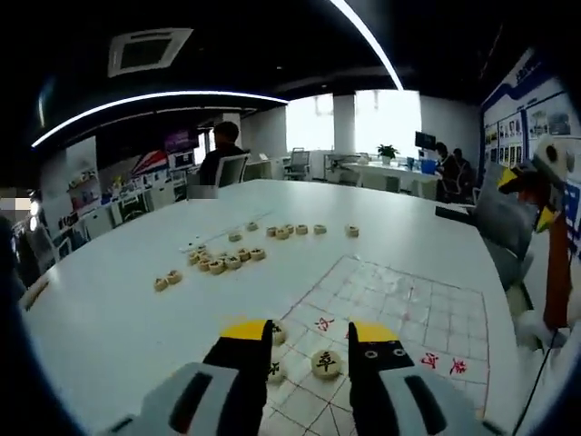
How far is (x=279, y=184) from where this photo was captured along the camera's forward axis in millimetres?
929

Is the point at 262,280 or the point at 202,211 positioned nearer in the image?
the point at 262,280

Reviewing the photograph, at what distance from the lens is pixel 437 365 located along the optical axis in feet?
0.388

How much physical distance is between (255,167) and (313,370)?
164.31 inches

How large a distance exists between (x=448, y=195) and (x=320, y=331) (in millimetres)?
3379

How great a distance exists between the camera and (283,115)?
198.91 inches

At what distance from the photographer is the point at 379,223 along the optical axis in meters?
0.438

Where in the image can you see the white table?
(109, 309)

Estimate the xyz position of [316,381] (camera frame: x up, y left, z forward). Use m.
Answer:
(-0.126, -0.011, 0.129)

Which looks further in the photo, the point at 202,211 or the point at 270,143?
the point at 270,143

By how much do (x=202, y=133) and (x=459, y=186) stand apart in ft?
22.486

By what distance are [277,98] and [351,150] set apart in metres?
2.664

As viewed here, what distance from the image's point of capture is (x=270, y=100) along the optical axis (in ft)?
15.371

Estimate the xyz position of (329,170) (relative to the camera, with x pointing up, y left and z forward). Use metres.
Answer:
(1.630, -0.663, 4.634)

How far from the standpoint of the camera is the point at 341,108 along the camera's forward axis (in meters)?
4.144

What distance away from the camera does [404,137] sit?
3.599 metres

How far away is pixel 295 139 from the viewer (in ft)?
16.840

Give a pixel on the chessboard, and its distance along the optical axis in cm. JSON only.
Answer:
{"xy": [408, 300], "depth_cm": 20.9}

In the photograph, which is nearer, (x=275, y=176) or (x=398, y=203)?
(x=398, y=203)
